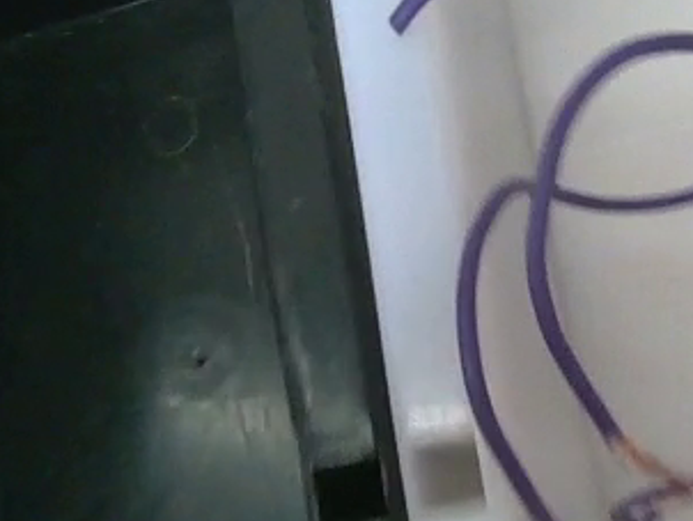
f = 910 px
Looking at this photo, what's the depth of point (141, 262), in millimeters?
192 millimeters.
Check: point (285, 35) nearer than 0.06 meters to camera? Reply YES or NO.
NO
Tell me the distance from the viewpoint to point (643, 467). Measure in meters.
The camera is 0.148 meters from point (643, 467).
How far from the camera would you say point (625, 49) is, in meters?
Estimated at 0.165 meters.
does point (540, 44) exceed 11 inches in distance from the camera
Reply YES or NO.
NO
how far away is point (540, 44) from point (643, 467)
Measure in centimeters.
That's roughly 8.0 centimeters.
